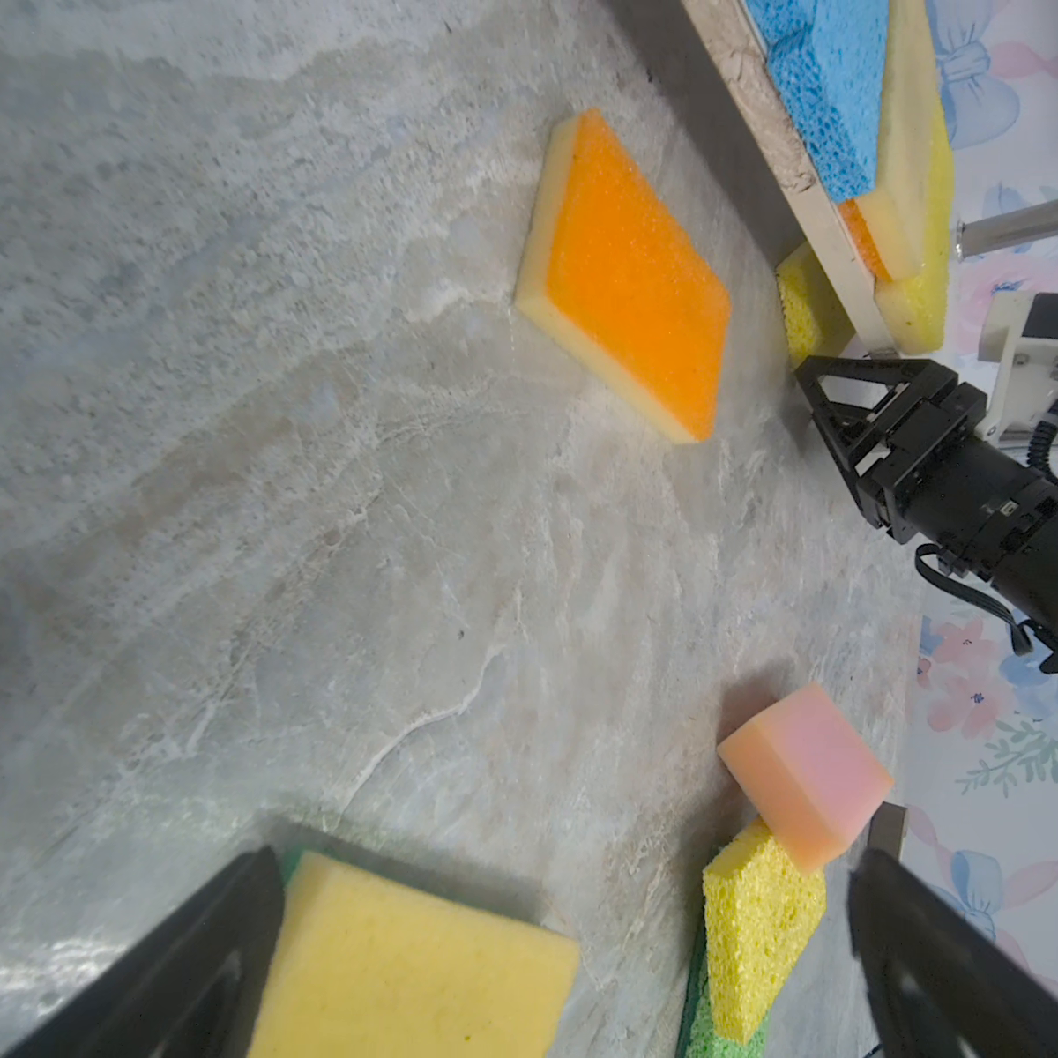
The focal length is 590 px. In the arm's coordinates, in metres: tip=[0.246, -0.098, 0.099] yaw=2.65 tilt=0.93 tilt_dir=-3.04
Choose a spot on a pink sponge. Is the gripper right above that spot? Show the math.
Pink sponge: at (815, 780)
Where the gripper would land: (296, 754)
Error right in the picture ≈ 0.249 m
Error up in the picture ≈ -0.064 m
Picture right, in the arm's axes = (cos(yaw), sin(yaw)) = (cos(2.65), sin(2.65)) = (-0.882, 0.472)
Picture up, in the arm's axes = (-sin(yaw), cos(yaw)) = (-0.472, -0.882)
Move = error right × picture right + error up × picture up = 0.249 × (-0.882, 0.472) + (-0.064) × (-0.472, -0.882) = (-0.189, 0.174) m
New position = tip + move = (0.246, -0.098) + (-0.189, 0.174) = (0.057, 0.076) m
Distance to move = √((-0.189)² + 0.174²) = 0.257 m
Lined up (within 0.02 m)? 0.257 ≥ 0.02, so no
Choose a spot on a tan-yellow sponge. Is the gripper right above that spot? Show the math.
Tan-yellow sponge: at (762, 897)
Where the gripper would land: (296, 754)
Error right in the picture ≈ 0.219 m
Error up in the picture ≈ -0.115 m
Picture right, in the arm's axes = (cos(yaw), sin(yaw)) = (cos(2.65), sin(2.65)) = (-0.882, 0.472)
Picture up, in the arm's axes = (-sin(yaw), cos(yaw)) = (-0.472, -0.882)
Move = error right × picture right + error up × picture up = 0.219 × (-0.882, 0.472) + (-0.115) × (-0.472, -0.882) = (-0.139, 0.205) m
New position = tip + move = (0.246, -0.098) + (-0.139, 0.205) = (0.107, 0.107) m
Distance to move = √((-0.139)² + 0.205²) = 0.248 m
Lined up (within 0.02 m)? 0.248 ≥ 0.02, so no
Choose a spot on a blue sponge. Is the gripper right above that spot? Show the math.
Blue sponge: at (826, 60)
Where the gripper would land: (296, 754)
Error right in the picture ≈ 0.139 m
Error up in the picture ≈ 0.204 m
Picture right, in the arm's axes = (cos(yaw), sin(yaw)) = (cos(2.65), sin(2.65)) = (-0.882, 0.472)
Picture up, in the arm's axes = (-sin(yaw), cos(yaw)) = (-0.472, -0.882)
Move = error right × picture right + error up × picture up = 0.139 × (-0.882, 0.472) + 0.204 × (-0.472, -0.882) = (-0.219, -0.114) m
New position = tip + move = (0.246, -0.098) + (-0.219, -0.114) = (0.027, -0.212) m
Distance to move = √((-0.219)² + (-0.114)²) = 0.247 m
Lined up (within 0.02 m)? 0.247 ≥ 0.02, so no
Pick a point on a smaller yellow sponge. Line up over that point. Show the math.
Smaller yellow sponge: at (815, 317)
Where the gripper would land: (296, 754)
Error right in the picture ≈ 0.325 m
Error up in the picture ≈ 0.188 m
Picture right, in the arm's axes = (cos(yaw), sin(yaw)) = (cos(2.65), sin(2.65)) = (-0.882, 0.472)
Picture up, in the arm's axes = (-sin(yaw), cos(yaw)) = (-0.472, -0.882)
Move = error right × picture right + error up × picture up = 0.325 × (-0.882, 0.472) + 0.188 × (-0.472, -0.882) = (-0.375, -0.012) m
New position = tip + move = (0.246, -0.098) + (-0.375, -0.012) = (-0.129, -0.110) m
Distance to move = √((-0.375)² + (-0.012)²) = 0.375 m
Lined up before the move (within 0.02 m)? 0.375 ≥ 0.02, so no
